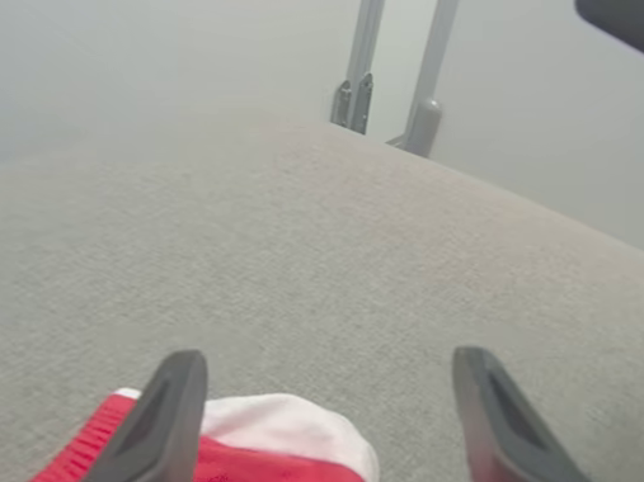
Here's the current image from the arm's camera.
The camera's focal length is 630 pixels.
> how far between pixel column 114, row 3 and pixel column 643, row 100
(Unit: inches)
about 26.3in
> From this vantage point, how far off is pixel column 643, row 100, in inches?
about 33.0in
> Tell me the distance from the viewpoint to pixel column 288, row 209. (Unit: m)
about 0.384m
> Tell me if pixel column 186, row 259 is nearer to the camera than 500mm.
yes
